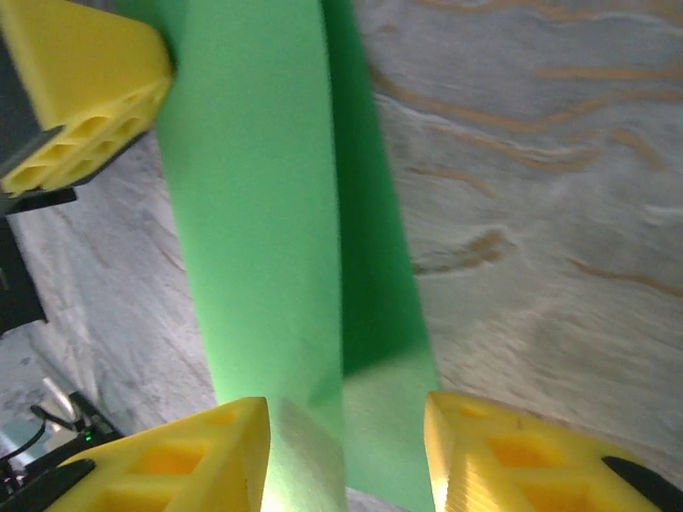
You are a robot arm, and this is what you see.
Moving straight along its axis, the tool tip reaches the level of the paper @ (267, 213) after 4.6 cm.
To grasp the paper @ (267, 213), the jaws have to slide left.
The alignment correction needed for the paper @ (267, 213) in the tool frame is 2.3 cm to the left and 3.1 cm up.
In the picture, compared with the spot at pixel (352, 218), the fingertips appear lower.
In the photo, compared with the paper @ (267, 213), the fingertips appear lower.
